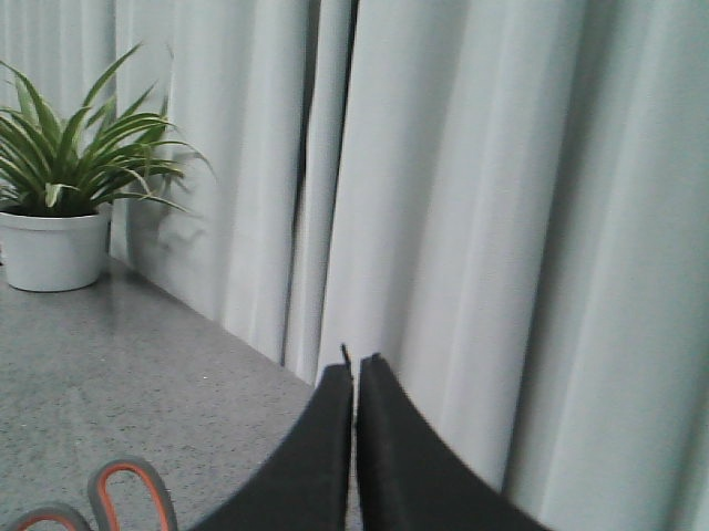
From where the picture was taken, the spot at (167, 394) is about 0.641 metres away.
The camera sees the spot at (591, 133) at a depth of 0.459 metres.
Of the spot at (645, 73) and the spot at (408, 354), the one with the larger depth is the spot at (408, 354).
